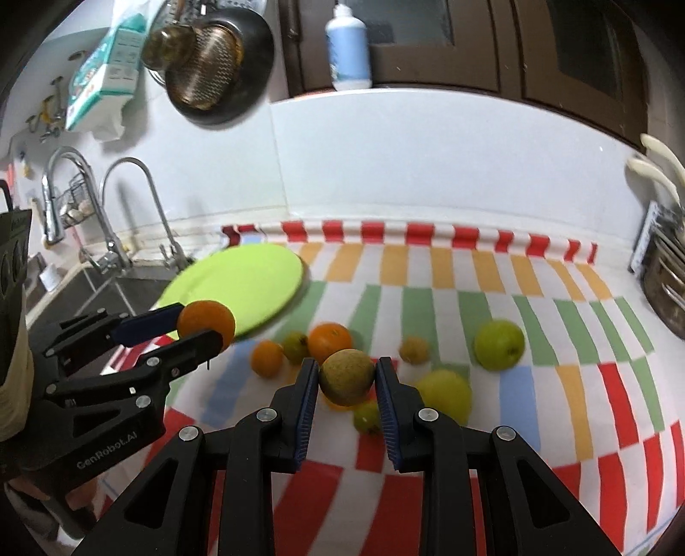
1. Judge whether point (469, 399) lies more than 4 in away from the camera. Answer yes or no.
yes
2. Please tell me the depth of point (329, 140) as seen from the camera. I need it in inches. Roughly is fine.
14 in
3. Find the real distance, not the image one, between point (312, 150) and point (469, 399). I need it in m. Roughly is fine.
0.39 m
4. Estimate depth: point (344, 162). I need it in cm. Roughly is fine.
37 cm
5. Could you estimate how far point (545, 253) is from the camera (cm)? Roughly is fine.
35 cm
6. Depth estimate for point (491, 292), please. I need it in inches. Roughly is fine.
12 in
